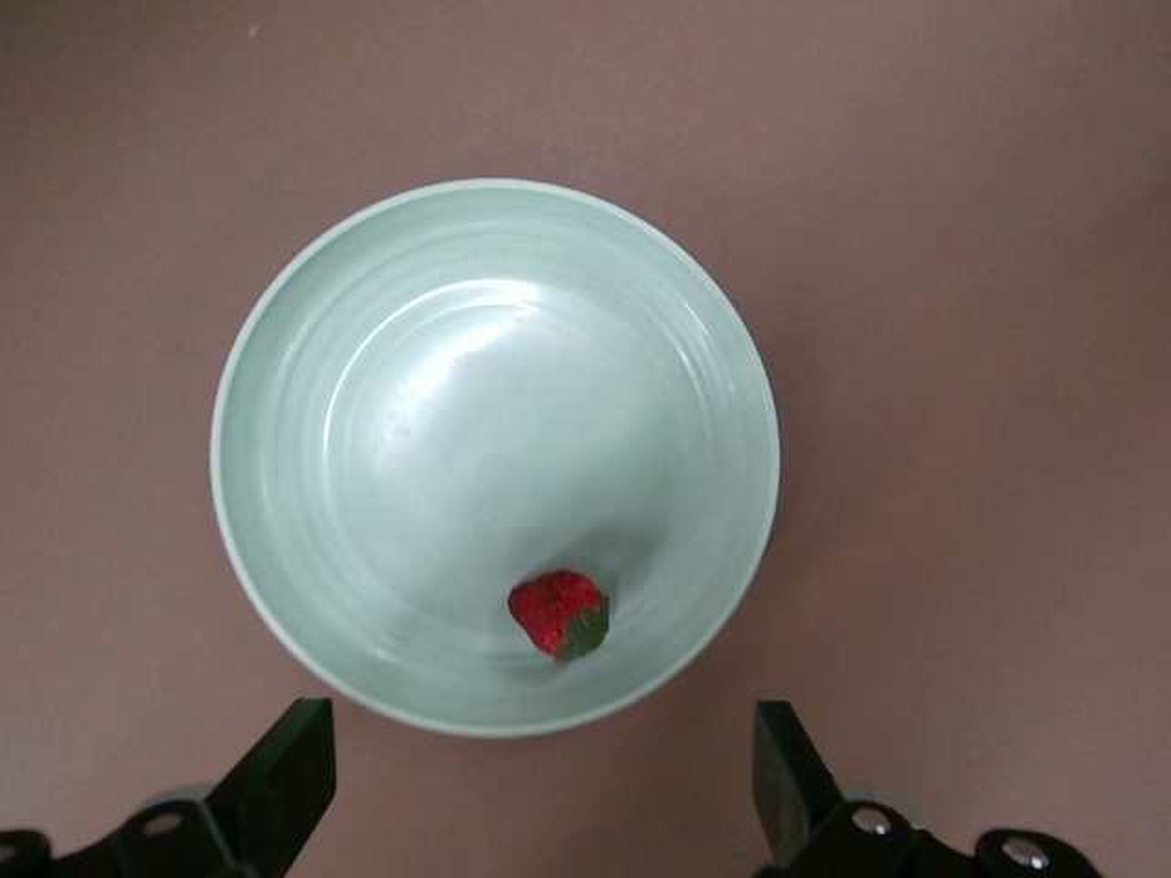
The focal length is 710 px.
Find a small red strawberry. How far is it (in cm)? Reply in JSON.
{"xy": [558, 608], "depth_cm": 25.4}
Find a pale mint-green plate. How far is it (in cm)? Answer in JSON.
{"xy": [494, 388], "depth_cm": 26.6}
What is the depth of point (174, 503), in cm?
26.3
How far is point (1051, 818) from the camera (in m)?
0.31
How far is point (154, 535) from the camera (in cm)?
26.4
